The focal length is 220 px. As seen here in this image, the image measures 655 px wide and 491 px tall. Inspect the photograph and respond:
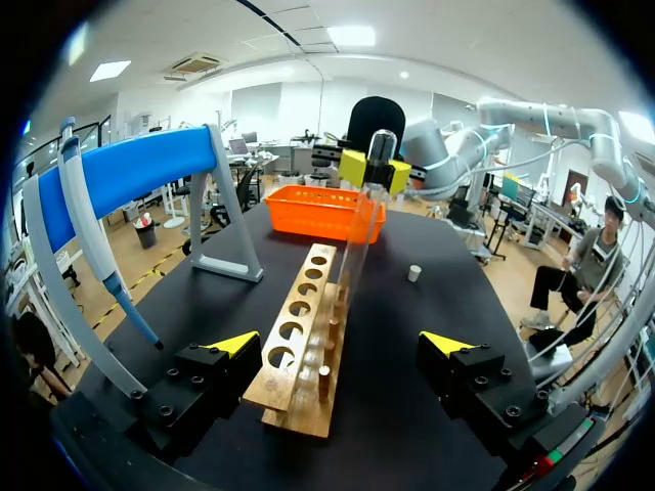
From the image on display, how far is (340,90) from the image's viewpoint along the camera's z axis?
157.40 inches

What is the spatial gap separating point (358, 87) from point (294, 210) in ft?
16.82

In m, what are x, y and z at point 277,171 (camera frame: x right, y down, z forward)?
(-1.506, -2.117, 4.987)

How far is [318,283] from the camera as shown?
9.75 inches

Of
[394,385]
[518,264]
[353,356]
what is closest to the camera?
[394,385]

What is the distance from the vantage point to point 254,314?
0.30 metres

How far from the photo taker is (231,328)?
0.27 metres

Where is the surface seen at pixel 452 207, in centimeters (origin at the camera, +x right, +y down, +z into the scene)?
(123.7, -53.1, 208.1)

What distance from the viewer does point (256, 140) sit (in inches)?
188.98

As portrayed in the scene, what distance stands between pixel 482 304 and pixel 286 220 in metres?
0.48

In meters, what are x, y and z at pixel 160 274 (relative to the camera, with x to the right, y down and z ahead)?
(-1.570, 0.163, 1.437)

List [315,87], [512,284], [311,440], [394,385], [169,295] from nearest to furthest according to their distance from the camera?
1. [311,440]
2. [394,385]
3. [169,295]
4. [512,284]
5. [315,87]

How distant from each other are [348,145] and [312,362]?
260 millimetres

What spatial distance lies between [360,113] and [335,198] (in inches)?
15.30

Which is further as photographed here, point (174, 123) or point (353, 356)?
point (174, 123)

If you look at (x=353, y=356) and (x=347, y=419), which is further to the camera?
(x=353, y=356)

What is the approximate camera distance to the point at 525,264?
2089mm

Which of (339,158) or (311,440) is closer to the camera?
(311,440)

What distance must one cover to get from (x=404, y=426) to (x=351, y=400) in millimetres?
69

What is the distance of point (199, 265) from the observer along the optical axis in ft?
1.23

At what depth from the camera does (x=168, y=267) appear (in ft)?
5.04

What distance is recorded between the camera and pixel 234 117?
462.5 cm

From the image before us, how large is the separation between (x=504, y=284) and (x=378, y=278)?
2049 millimetres
